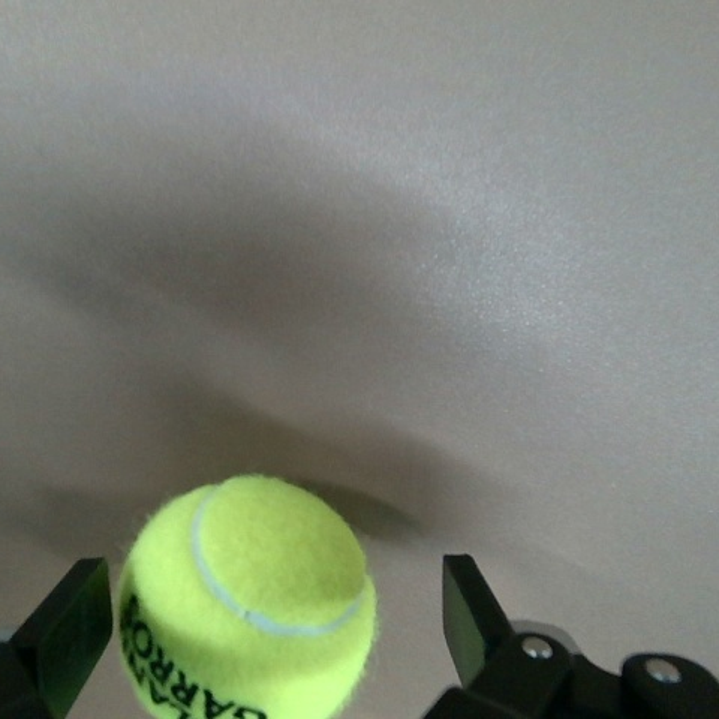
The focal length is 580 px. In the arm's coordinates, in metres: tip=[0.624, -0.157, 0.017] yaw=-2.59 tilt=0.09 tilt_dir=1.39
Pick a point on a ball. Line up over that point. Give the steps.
Ball: pixel (246, 587)
Spot straight below the gripper: (277, 572)
Gap right in the image ~ -0.001 m
Gap up in the image ~ 0.021 m, ignoring height (the point only appears below the landing spot because of the viewpoint)
Image right, in the arm's axes = (cos(yaw), sin(yaw)) = (cos(-2.59), sin(-2.59)) = (-0.852, -0.524)
Image up, in the arm's axes = (-sin(yaw), cos(yaw)) = (0.524, -0.852)
Move = gap right * image right + gap up * image up = -0.001 * (-0.852, -0.524) + 0.021 * (0.524, -0.852) = (0.012, -0.017) m
Target = tip + move = (0.624, -0.157) + (0.012, -0.017) = (0.636, -0.174) m
Distance to move = sqrt(0.012**2 + (-0.017)**2) = 0.021 m
Lined up before the move (within 0.02 m)? 0.021 >= 0.02, so no
